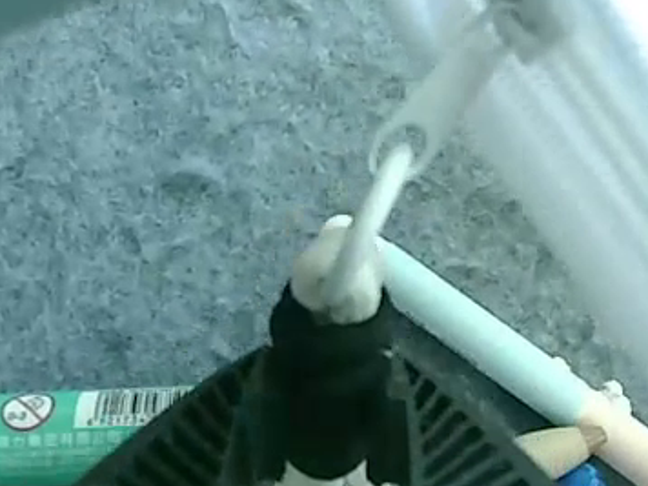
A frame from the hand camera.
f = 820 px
sensor-to-point at 526,372 distance:
183 mm
camera depth of the point at 388,106:
209 mm
farther target (the point at 139,230, the point at 592,195):
the point at 139,230
the point at 71,31 z-depth:
210 mm
the point at 37,403 depth:
168 mm
depth reading for the point at 217,179:
201 mm
